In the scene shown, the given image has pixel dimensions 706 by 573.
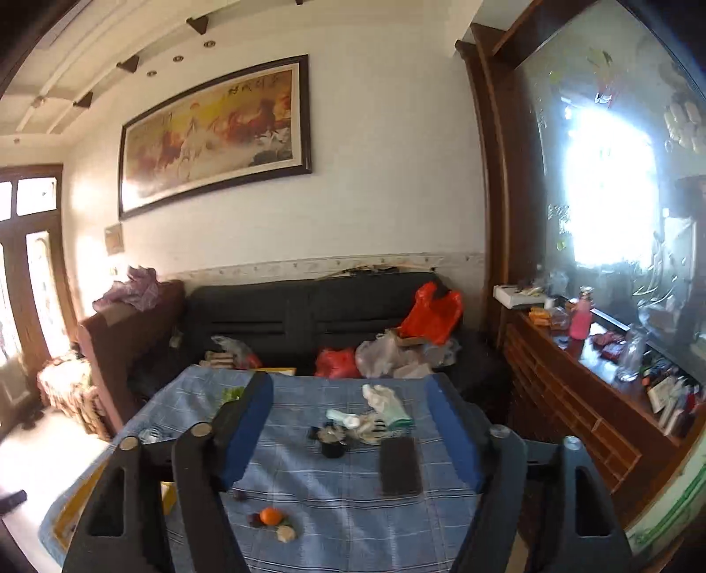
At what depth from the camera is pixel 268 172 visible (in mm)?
1612

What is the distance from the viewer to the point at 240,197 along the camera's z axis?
168.9 cm

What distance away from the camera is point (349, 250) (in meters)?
1.768

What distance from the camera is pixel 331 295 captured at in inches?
65.19

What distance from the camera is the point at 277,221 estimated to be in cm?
173.4

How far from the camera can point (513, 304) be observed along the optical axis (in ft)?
3.486

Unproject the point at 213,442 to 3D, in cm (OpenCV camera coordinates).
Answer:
(-4.5, 4.6, 7.3)

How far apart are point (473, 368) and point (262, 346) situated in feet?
3.902

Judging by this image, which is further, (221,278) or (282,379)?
(221,278)

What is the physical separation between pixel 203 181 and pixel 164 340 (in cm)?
117.6

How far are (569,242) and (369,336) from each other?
122.8 centimetres

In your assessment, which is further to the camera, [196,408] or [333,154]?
[333,154]

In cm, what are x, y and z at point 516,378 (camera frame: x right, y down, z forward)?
(77.4, 34.5, 105.0)

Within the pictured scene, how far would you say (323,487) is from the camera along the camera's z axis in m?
0.438

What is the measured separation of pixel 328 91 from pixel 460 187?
3.683 ft

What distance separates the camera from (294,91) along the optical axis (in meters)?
1.424

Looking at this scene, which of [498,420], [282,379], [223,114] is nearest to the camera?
[282,379]
